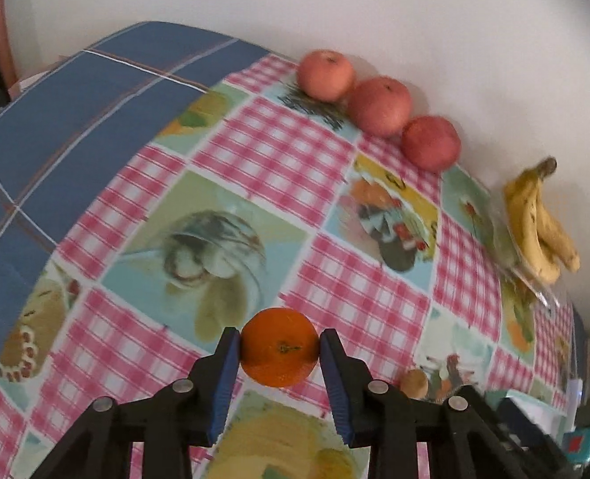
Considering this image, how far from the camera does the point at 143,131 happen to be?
21.7 cm

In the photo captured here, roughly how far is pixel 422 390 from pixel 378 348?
52mm

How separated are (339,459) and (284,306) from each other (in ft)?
0.411

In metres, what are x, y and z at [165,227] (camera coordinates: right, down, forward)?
(-0.095, -0.010, 0.185)

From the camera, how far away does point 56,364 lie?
11.6 centimetres

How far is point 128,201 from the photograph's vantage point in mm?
185

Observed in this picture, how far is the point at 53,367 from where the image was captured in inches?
4.50

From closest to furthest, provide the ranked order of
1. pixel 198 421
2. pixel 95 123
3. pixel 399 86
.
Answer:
1. pixel 198 421
2. pixel 95 123
3. pixel 399 86

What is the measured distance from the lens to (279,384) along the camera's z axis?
0.368 ft

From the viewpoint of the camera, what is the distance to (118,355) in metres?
0.137

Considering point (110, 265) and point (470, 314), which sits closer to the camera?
point (110, 265)

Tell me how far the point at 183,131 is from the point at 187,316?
170 millimetres

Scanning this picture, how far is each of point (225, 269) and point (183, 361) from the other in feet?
0.229

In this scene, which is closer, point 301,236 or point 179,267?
point 179,267

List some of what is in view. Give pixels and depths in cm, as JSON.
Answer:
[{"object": "small brown fruit", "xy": [414, 382], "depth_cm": 17.4}, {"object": "orange", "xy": [279, 348], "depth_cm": 10.5}, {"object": "checked tablecloth", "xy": [308, 182], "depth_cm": 23.9}]

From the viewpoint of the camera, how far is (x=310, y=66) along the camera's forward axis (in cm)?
27.6

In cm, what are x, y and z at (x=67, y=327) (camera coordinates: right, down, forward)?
(-15.5, 5.7, 13.1)

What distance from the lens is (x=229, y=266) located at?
18.8cm
